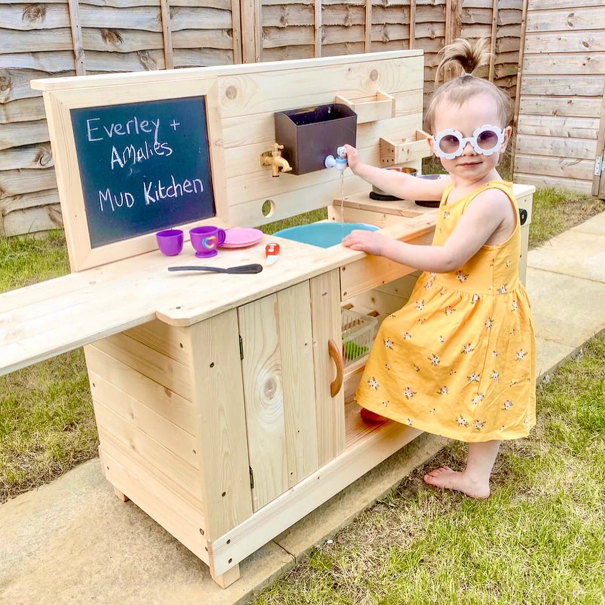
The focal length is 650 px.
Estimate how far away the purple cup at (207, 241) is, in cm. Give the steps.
Endpoints: (189, 237), (225, 237)
Real size ~ 10.1 cm
Size in the image = 225 - 189 = 36 px
Depth = focal length * real size / size in the image = 650 * 10.1 / 36 = 182.4 cm
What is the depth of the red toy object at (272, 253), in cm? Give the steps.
Endpoints: (272, 242), (272, 264)
Real size ~ 6.1 cm
Size in the image = 264 - 242 = 22 px
Depth = focal length * real size / size in the image = 650 * 6.1 / 22 = 180.2 cm
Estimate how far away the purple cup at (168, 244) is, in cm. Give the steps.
Endpoints: (169, 229), (169, 256)
Real size ~ 7.9 cm
Size in the image = 256 - 229 = 27 px
Depth = focal length * real size / size in the image = 650 * 7.9 / 27 = 190.2 cm
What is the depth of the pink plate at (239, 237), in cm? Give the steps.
Endpoints: (224, 238), (262, 238)
Real size ~ 11.3 cm
Size in the image = 262 - 224 = 38 px
Depth = focal length * real size / size in the image = 650 * 11.3 / 38 = 193.3 cm
